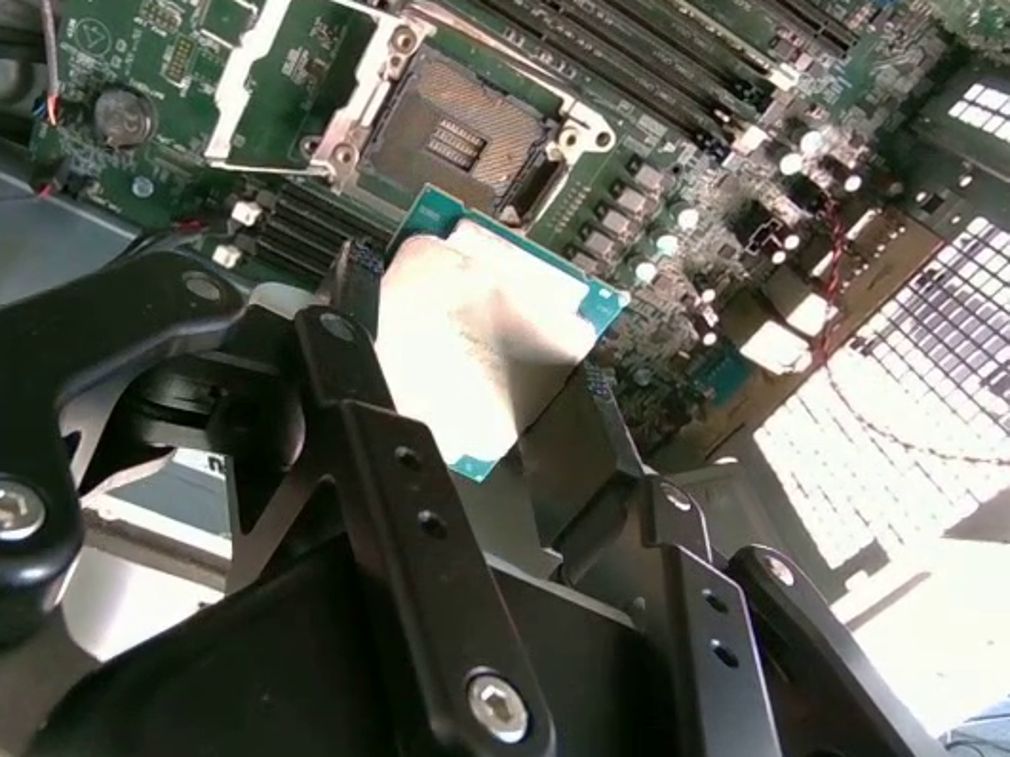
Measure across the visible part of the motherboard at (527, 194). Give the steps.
Actual size ≈ 31.5 cm
Edge pixels: (78, 194), (893, 194)
Apparent size = 893 − 78 = 815 px
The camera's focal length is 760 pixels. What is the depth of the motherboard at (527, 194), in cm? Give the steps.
Depth = focal length × actual size ÷ apparent size = 760 × 31.5 ÷ 815 = 29.4 cm
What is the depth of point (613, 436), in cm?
13.6
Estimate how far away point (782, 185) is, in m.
0.29
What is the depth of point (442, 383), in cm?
15.2
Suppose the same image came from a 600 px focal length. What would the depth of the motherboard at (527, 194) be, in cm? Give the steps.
Depth = focal length × actual size ÷ apparent size = 600 × 31.5 ÷ 815 = 23.2 cm
